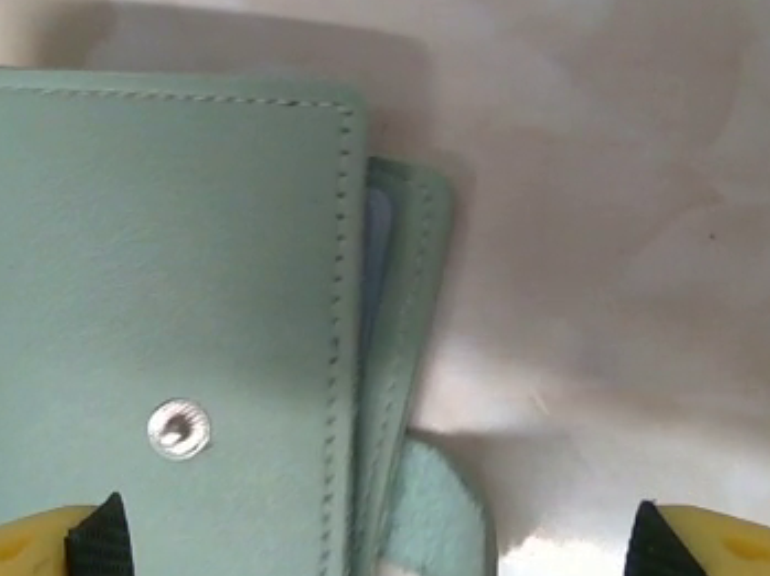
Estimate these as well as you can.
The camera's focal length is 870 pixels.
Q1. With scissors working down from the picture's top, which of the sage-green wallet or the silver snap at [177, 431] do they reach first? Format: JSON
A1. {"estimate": "the sage-green wallet"}

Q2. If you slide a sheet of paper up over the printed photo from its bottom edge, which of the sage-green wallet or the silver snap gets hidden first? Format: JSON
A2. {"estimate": "the silver snap"}

